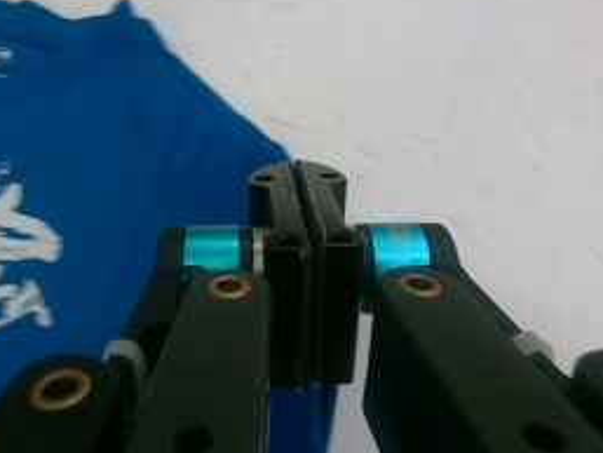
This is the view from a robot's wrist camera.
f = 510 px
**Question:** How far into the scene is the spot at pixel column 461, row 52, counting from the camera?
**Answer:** I'd estimate 22.4 centimetres.

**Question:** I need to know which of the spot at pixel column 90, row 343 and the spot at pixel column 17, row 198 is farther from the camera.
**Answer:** The spot at pixel column 17, row 198 is more distant.

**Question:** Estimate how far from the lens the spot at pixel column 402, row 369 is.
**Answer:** Depth: 6.8 centimetres.

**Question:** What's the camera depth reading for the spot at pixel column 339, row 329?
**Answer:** 9.3 centimetres, roughly.

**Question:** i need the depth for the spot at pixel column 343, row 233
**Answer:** 9.1 centimetres or so.

